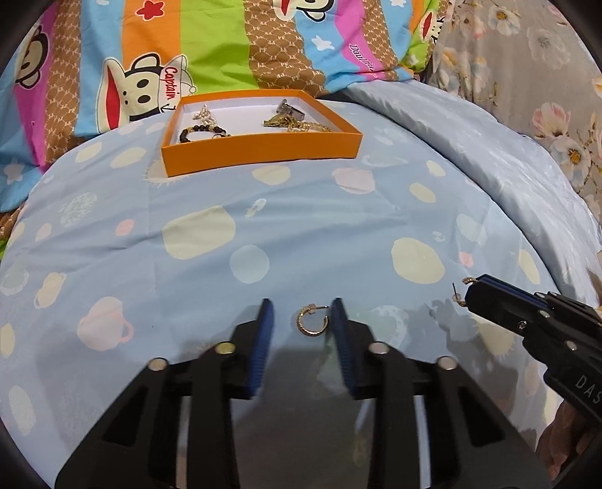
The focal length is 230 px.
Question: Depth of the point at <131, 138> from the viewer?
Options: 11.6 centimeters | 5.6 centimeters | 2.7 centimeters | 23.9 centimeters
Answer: 23.9 centimeters

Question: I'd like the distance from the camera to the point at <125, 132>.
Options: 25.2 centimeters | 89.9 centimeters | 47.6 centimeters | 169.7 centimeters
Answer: 25.2 centimeters

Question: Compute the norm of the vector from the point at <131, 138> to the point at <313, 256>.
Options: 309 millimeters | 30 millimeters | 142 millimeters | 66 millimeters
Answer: 309 millimeters

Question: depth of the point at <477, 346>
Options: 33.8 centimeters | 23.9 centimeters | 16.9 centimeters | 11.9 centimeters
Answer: 11.9 centimeters

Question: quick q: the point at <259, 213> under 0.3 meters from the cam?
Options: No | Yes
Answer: Yes

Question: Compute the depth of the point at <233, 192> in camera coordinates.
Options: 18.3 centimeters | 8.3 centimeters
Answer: 18.3 centimeters

